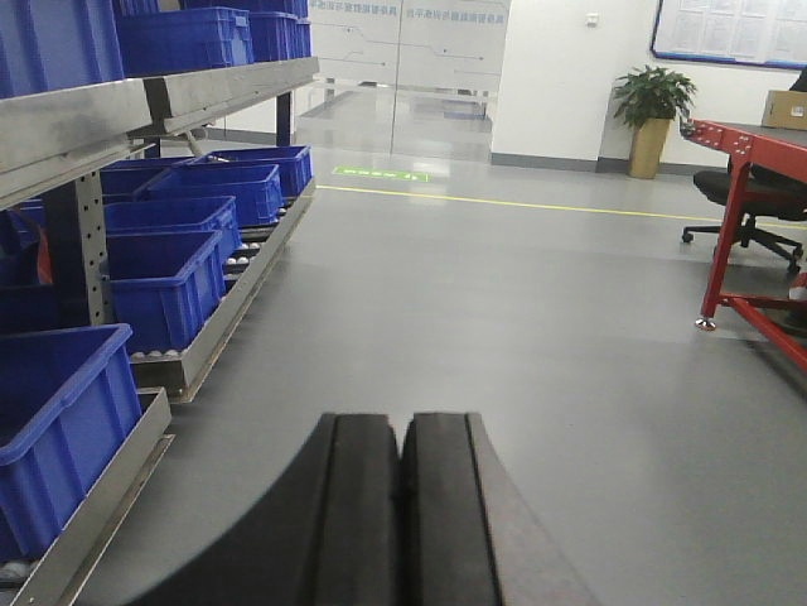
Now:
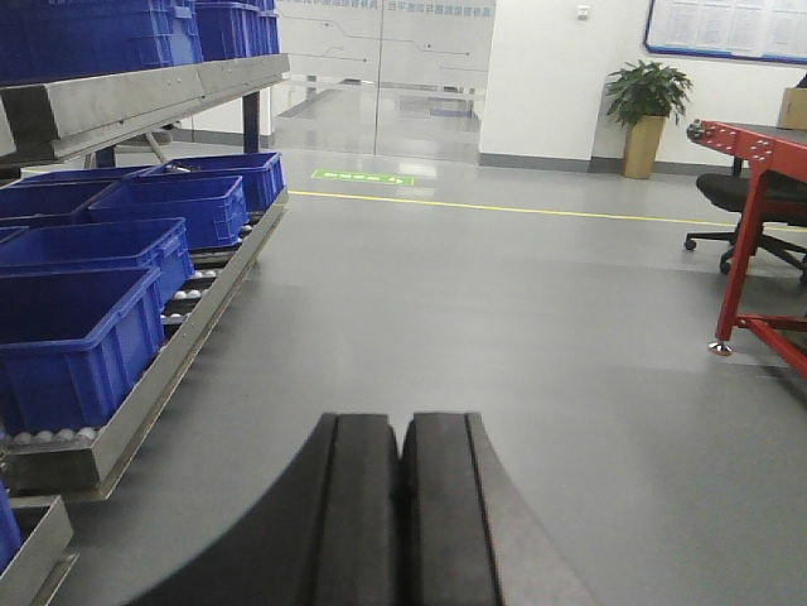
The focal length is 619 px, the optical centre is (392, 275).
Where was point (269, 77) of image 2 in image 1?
[303, 77]
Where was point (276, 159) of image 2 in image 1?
[306, 152]
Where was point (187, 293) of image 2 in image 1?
[236, 260]
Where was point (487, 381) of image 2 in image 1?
[493, 346]
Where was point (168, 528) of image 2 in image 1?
[226, 446]
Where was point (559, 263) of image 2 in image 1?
[563, 251]
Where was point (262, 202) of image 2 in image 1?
[294, 189]
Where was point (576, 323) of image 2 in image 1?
[576, 302]
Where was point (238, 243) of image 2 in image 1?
[276, 222]
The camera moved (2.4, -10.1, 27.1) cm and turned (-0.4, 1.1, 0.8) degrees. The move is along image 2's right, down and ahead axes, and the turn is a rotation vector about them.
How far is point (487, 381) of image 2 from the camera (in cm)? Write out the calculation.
In image 1: (493, 346)
Lens distortion: small
With the camera's turn undone = (493, 346) rotated by (0.4, -1.1, -0.8) degrees = (482, 340)
Shift in y = 340 − 381 = -41 px
Pixels from centre = 340 − 275 = 65 px
Depth = (focal length × move down − pixels from centre × move ahead) ÷ shift = (619 × (-10.1) − 65 × 27.1) ÷ (-41) = (-6251.9 − 1761.5) ÷ (-41) = -8013.4 ÷ (-41) = 195.4 cm
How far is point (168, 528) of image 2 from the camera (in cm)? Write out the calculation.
In image 1: (226, 446)
Lens distortion: small
With the camera's turn undone = (226, 446) rotated by (0.4, -1.1, -0.8) degrees = (216, 445)
Shift in y = 445 − 528 = -83 px
Pixels from centre = 445 − 275 = 170 px
Depth = (focal length × move down − pixels from centre × move ahead) ÷ shift = (619 × (-10.1) − 170 × 27.1) ÷ (-83) = (-6251.9 − 4607) ÷ (-83) = -10858.9 ÷ (-83) = 130.8 cm
